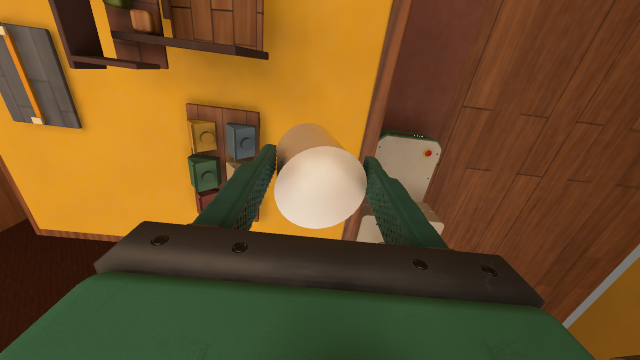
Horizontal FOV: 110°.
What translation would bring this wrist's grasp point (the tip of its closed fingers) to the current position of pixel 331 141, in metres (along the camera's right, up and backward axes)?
(0.010, 0.016, 0.018)

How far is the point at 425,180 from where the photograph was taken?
4.185ft

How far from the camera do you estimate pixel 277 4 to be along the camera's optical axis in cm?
48.1

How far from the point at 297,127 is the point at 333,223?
0.104m

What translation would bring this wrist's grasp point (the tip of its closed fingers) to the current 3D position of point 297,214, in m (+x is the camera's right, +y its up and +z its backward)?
(-0.019, -0.045, 0.020)

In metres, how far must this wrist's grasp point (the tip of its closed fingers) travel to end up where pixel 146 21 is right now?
0.403

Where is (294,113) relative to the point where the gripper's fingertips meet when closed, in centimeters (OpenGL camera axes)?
(-6.6, 15.6, -37.4)

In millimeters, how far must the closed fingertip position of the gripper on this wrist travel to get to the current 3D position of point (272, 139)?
434

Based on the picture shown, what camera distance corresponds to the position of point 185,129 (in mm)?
598

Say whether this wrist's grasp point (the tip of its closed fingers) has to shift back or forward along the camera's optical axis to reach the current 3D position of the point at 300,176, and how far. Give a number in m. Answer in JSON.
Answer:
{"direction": "back", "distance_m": 0.035}

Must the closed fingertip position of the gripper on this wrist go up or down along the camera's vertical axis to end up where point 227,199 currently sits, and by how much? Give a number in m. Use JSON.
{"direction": "down", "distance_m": 0.026}

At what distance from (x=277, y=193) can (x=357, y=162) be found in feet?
0.220

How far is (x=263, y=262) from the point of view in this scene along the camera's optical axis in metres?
0.066

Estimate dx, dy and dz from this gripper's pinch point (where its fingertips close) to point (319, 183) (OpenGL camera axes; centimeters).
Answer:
(0.0, -1.9, 2.9)

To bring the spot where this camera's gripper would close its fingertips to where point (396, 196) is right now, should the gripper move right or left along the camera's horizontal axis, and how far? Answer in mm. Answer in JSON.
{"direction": "right", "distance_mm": 47}

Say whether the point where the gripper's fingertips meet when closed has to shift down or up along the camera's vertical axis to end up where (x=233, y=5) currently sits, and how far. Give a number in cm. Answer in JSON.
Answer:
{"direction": "up", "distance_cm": 29.4}

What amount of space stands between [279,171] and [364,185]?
71 mm

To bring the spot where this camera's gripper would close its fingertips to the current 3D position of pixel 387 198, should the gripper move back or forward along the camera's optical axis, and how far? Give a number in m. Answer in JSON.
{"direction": "back", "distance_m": 0.069}

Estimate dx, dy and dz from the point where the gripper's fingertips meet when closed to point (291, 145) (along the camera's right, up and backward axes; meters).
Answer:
(-0.024, 0.014, 0.013)

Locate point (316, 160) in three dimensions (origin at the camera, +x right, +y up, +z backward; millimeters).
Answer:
(-3, 15, -169)
